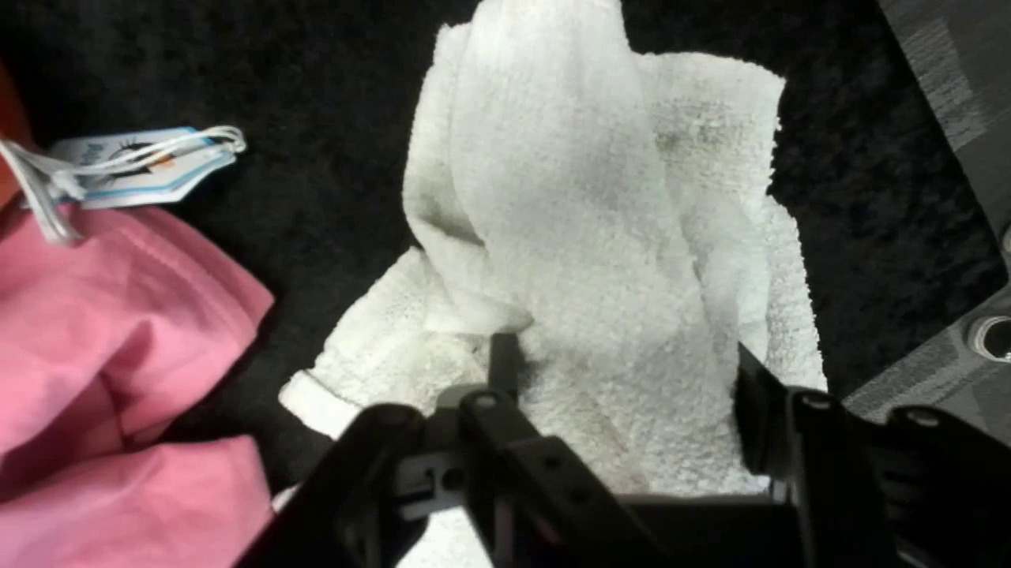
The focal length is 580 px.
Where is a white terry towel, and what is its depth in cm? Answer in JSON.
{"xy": [602, 229], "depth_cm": 15.7}
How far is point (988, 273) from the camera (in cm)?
21.6
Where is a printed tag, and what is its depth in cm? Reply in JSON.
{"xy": [159, 182], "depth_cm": 16.3}
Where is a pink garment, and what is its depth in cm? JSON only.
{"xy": [131, 308], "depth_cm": 14.8}
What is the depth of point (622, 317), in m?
0.15
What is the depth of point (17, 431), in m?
0.14
